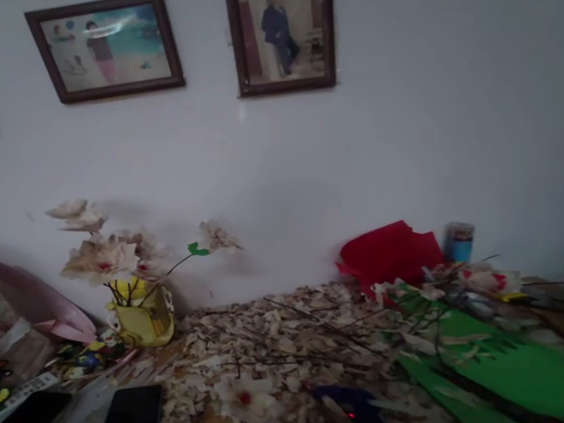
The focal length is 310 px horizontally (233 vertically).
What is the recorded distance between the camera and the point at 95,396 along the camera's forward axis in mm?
380

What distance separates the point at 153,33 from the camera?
490 millimetres

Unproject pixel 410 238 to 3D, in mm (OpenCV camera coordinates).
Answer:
(251, 78, 673)

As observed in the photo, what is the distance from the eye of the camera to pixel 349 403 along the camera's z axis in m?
0.320

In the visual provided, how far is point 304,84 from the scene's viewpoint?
1.821 feet

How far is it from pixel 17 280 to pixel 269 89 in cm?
65.9

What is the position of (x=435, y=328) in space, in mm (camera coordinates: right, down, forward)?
(242, 252, 517)

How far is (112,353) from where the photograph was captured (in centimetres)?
44.8

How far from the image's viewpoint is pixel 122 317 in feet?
1.599

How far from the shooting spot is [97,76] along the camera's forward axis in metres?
0.483

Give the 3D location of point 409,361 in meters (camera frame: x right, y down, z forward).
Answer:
(0.182, 0.289, 0.451)

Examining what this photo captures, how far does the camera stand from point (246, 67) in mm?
529

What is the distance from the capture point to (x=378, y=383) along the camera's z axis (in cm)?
41.1

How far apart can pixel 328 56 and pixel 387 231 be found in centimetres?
41.0
